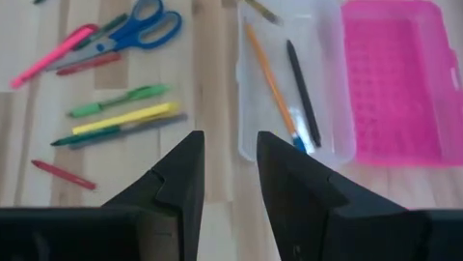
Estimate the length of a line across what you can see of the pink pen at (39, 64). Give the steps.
Actual size ≈ 13.7 cm
Endpoints: (11, 87), (93, 24)
Size in pixels = √((93 - 11)² + (87 - 24)²) = 103 px
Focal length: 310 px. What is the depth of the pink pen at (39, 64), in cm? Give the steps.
Distance from the camera = focal length × actual size / size in pixels = 310 × 13.7 / 103 = 41.2 cm
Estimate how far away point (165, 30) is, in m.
0.438
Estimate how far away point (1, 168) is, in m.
0.387
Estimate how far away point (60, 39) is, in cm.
43.7
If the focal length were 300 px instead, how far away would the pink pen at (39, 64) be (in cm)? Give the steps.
Distance from the camera = focal length × actual size / size in pixels = 300 × 13.7 / 103 = 39.9 cm
